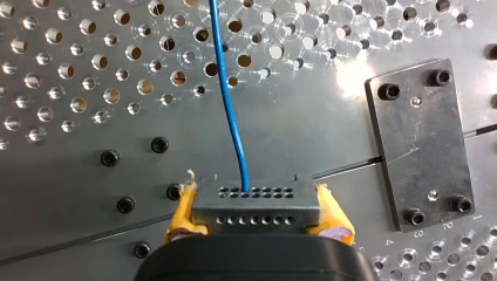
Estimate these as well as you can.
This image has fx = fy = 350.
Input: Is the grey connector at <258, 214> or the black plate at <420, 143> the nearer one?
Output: The grey connector is closer.
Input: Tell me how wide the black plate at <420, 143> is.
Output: Around 5.1 centimeters, I'd say.
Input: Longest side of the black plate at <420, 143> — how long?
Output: close to 10.0 centimeters
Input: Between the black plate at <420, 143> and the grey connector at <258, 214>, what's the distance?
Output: ~14.6 centimeters
